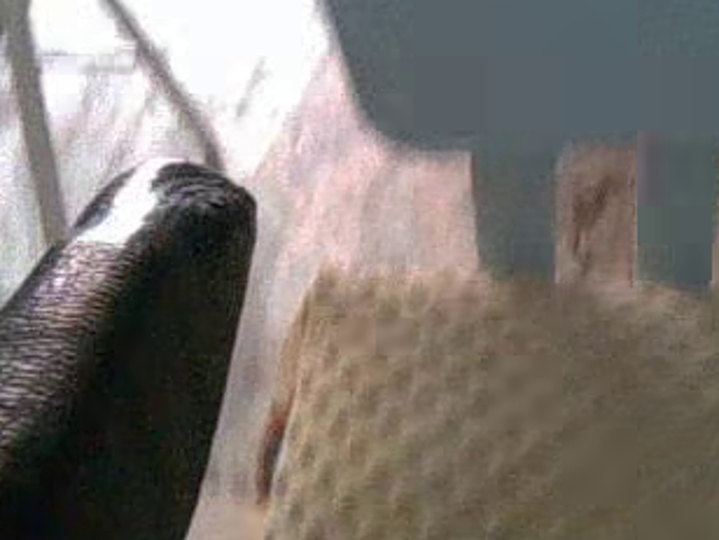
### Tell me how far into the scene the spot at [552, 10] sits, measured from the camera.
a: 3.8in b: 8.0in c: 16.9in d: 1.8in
c

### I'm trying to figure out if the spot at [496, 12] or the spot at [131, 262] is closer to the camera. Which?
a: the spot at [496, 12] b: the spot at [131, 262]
b

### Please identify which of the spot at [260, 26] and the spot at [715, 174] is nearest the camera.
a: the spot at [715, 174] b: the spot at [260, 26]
a

